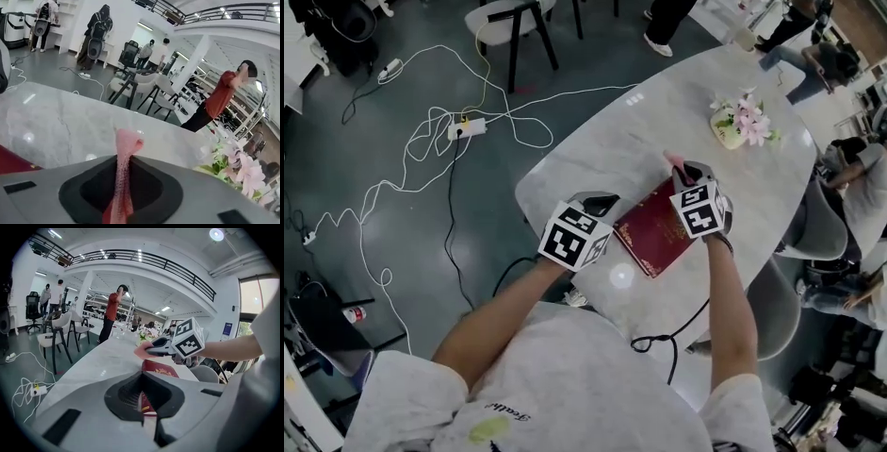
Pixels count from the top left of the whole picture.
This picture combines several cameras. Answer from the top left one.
Give the depth of pixel column 129, row 107 relative to the camera. Tell me briefly. Estimated at 4.0 feet.
Tell me if pixel column 183, row 47 is nearer to the camera than 8 feet. Answer yes or no. No.
Depth check: which is nearer the camera, pixel column 42, row 71 or pixel column 66, row 71? Answer in a sentence. The nearer one is pixel column 42, row 71.
What is the distance between pixel column 129, row 107 and pixel column 42, row 71, measured point to point? Answer in a sentence. The distance is about 6.1 feet.
Based on this photo, what's the distance between pixel column 67, row 66 and pixel column 66, row 71? Tell me briefly. Just about 0.9 feet.
Could you estimate how far pixel column 67, row 66 is from the camera? Tell me briefly. About 5.9 feet.
